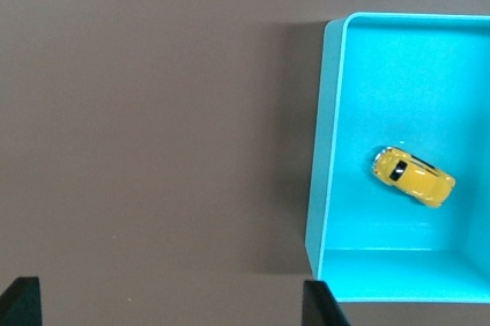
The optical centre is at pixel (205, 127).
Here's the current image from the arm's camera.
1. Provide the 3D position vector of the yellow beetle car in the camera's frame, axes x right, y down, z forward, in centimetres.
23.2, 4.8, 54.3
